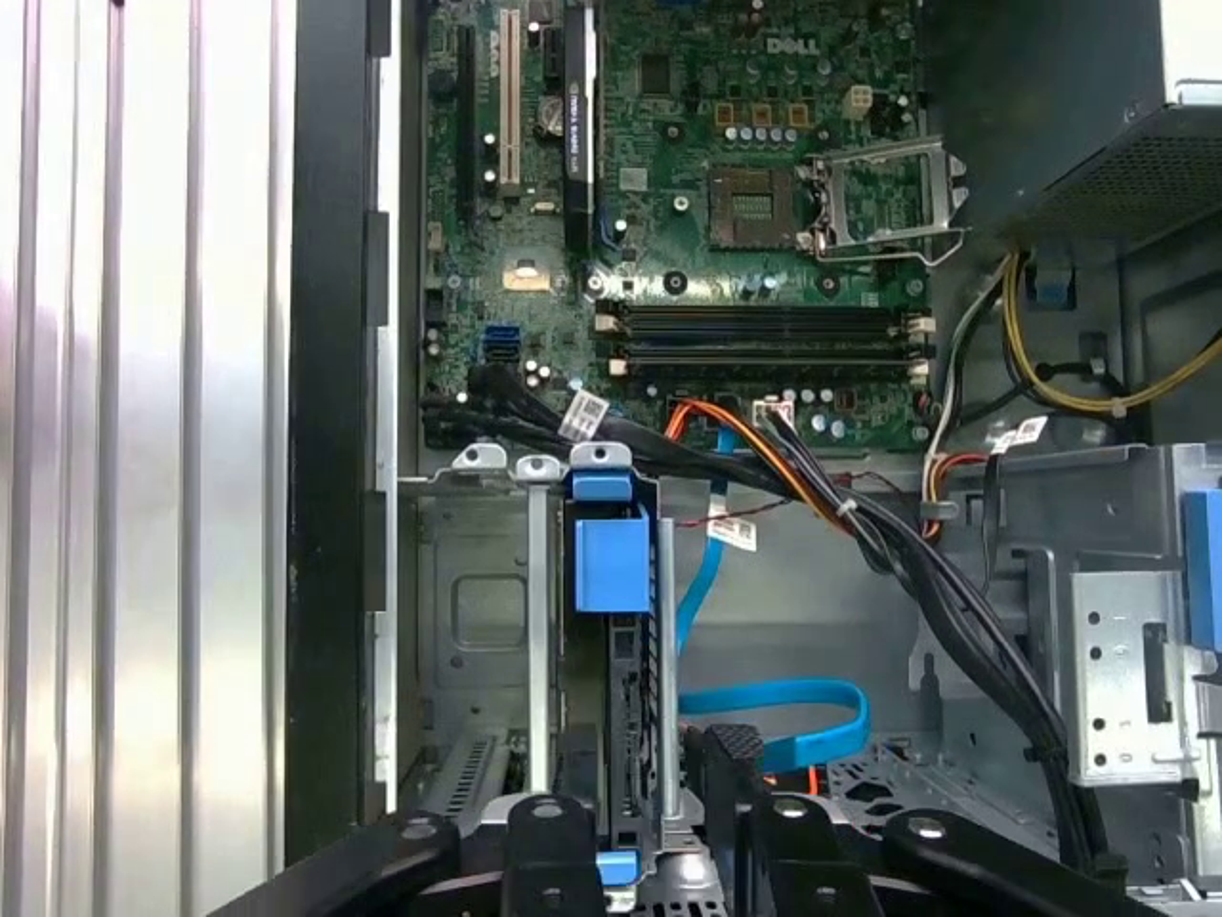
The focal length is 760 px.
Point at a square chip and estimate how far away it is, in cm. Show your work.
Pixel: (749, 199)
Endpoints: (711, 209), (793, 209)
Size in the image = 793 − 711 = 82 px
True size ≈ 4.0 cm
Distance from the camera = focal length × true size / size in the image = 760 × 4.0 / 82 = 37.1 cm
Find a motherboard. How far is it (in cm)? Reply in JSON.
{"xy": [680, 186], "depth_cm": 36.8}
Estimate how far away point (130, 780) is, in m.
0.35
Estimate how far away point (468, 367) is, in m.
0.32
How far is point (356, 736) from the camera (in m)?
0.19
